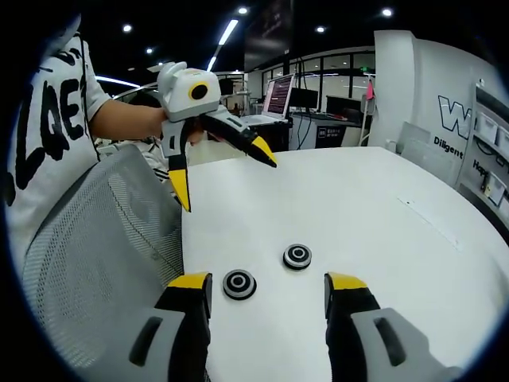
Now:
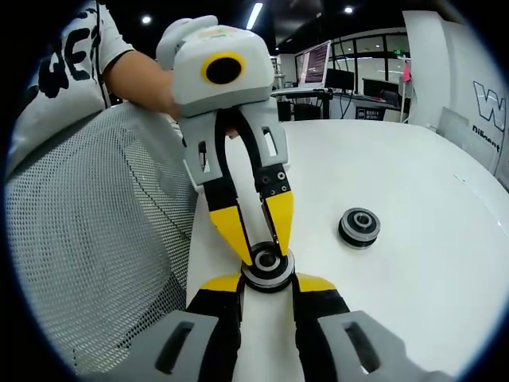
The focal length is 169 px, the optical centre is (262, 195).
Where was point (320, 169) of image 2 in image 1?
[273, 209]
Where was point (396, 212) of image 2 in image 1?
[330, 242]
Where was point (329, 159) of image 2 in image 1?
[281, 198]
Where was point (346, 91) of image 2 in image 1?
[309, 110]
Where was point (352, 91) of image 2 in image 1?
[315, 110]
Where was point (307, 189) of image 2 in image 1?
[262, 228]
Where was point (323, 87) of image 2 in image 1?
[283, 118]
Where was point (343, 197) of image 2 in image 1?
[289, 233]
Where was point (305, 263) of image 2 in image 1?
[262, 281]
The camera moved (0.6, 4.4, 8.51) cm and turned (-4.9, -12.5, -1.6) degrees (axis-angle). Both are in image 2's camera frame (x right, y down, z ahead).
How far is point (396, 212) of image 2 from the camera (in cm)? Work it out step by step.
Same point in image 1: (330, 242)
Lens distortion: too large to triangulate
Depth ≈ 16.5 cm
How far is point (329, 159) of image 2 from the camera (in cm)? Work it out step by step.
Same point in image 1: (281, 198)
Lens distortion: too large to triangulate
Depth ≈ 28.9 cm
